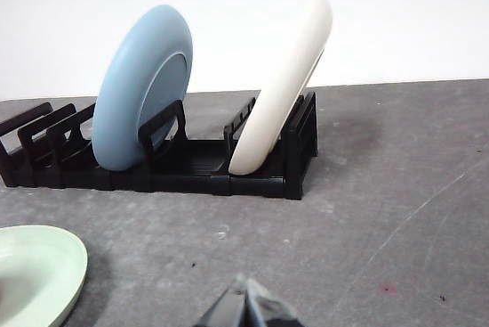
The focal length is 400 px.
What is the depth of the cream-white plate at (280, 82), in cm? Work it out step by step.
Real size ~ 3.3 cm
Opposite edges: (266, 79), (298, 96)
Apparent size = sqrt((298 - 266)**2 + (96 - 79)**2) = 36 px
Distance = focal length * real size / apparent size = 400 * 3.3 / 36 = 36.7 cm
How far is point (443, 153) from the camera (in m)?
0.463
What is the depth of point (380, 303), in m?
0.286
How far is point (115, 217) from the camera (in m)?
0.436
